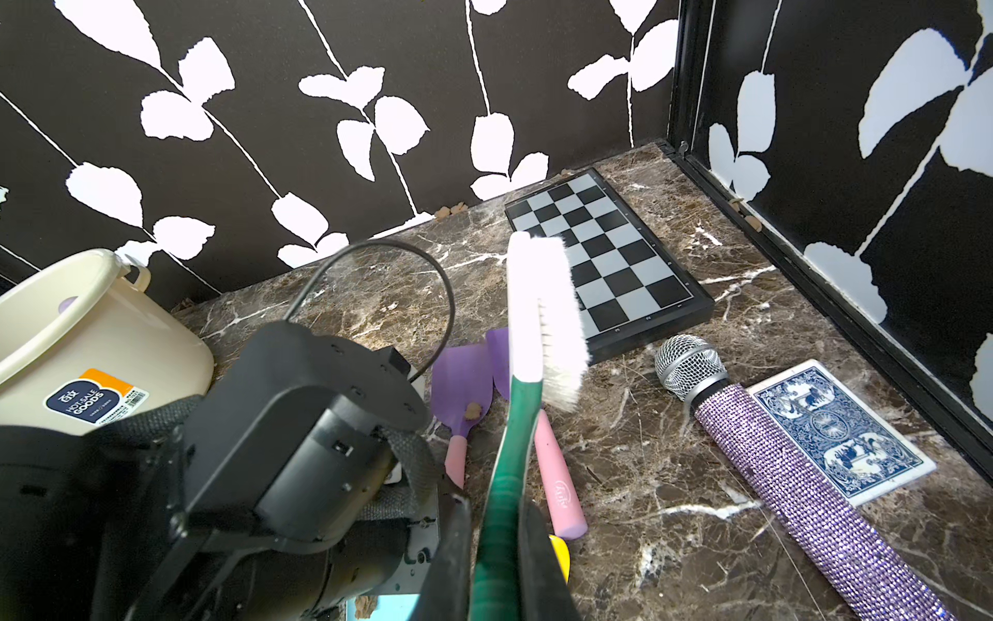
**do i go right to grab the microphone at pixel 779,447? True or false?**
true

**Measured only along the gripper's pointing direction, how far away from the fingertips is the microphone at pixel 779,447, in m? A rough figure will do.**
0.12

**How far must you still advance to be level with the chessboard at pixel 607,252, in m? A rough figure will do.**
0.34

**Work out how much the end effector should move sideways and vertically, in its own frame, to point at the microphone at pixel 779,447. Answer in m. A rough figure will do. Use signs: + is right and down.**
[0.20, 0.09]

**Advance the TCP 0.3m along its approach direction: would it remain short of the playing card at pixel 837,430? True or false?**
false

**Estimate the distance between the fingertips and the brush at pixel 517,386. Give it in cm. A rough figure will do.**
4

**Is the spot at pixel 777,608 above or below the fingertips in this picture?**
below

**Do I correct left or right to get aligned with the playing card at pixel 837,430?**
right

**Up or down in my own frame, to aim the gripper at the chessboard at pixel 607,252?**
down

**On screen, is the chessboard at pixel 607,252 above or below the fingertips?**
above

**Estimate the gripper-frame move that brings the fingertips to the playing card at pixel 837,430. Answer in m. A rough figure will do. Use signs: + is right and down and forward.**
[0.25, 0.09, 0.13]

